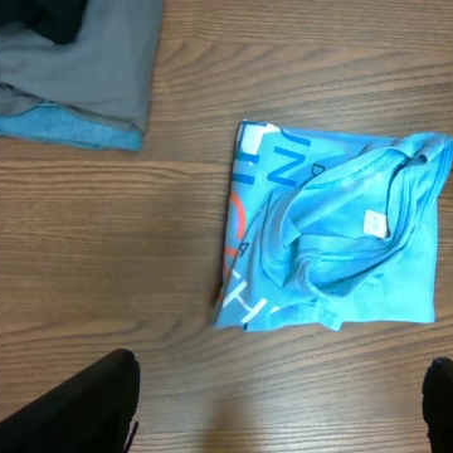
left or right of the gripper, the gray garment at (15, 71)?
Left
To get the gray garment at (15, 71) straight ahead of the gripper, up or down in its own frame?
Up
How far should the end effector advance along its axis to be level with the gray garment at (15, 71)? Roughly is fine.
About 28 cm
